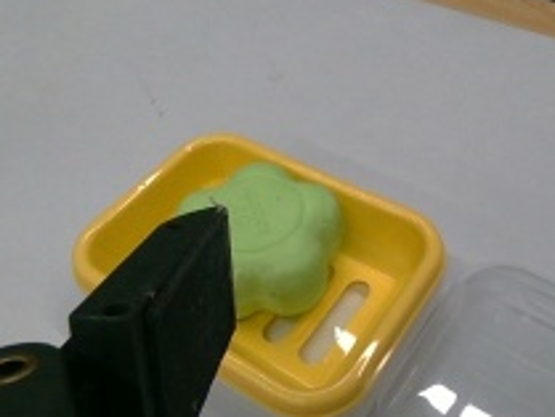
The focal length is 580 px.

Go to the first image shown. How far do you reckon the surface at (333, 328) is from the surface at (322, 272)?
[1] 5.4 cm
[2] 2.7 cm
[2] 2.7 cm

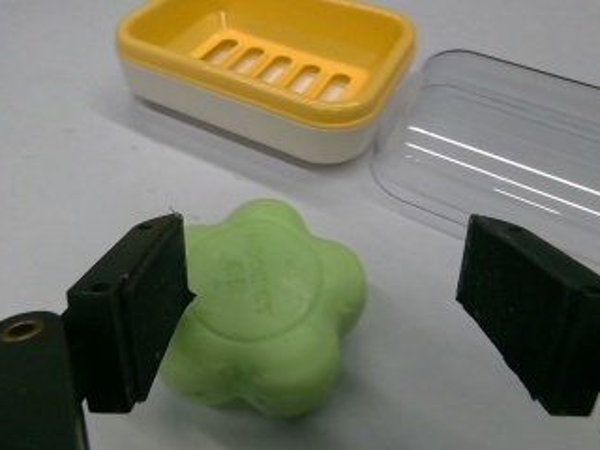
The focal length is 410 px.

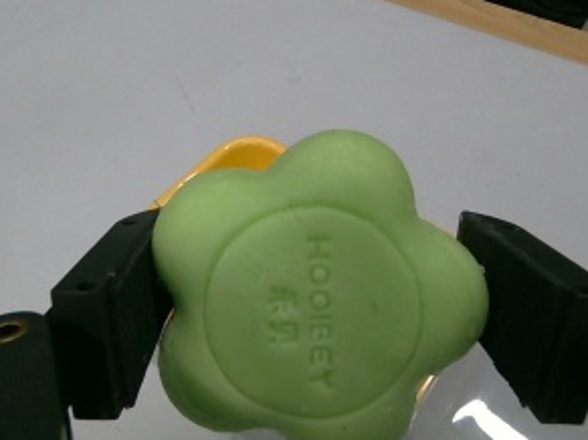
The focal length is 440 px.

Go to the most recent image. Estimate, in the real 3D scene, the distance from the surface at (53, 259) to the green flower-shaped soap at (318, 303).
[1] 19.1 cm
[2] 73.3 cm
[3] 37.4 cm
[1] 19.1 cm

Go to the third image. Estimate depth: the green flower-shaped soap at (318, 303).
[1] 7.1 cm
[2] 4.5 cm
[1] 7.1 cm

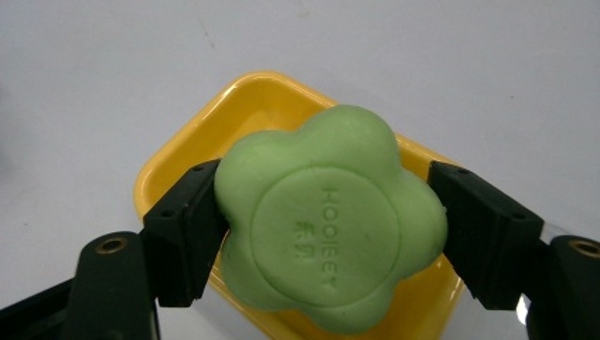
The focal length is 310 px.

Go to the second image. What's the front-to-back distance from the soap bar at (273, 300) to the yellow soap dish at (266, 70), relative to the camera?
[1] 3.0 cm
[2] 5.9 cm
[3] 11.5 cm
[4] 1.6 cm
[3] 11.5 cm

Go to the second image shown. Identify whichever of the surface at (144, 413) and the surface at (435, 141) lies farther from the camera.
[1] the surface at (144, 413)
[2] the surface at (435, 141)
[2] the surface at (435, 141)

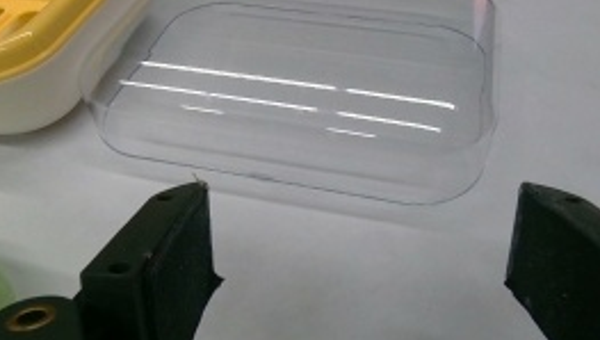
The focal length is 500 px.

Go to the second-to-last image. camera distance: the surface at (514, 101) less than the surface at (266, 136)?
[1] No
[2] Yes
[1] No

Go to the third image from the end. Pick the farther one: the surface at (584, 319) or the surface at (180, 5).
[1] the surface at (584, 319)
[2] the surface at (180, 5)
[2] the surface at (180, 5)

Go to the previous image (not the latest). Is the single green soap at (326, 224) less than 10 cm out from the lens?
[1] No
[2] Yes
[2] Yes

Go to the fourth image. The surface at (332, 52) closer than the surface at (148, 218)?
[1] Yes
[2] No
[2] No

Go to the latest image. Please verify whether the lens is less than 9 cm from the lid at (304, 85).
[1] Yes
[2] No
[2] No

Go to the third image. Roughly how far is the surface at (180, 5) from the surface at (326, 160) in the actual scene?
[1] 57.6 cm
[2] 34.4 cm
[2] 34.4 cm

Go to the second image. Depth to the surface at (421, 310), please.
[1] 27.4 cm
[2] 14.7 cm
[2] 14.7 cm

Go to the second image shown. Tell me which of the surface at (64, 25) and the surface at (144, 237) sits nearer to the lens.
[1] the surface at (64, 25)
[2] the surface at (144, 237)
[2] the surface at (144, 237)

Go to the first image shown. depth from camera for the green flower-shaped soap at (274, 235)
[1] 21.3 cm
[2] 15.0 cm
[1] 21.3 cm

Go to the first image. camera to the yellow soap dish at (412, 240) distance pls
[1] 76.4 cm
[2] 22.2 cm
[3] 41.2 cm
[2] 22.2 cm

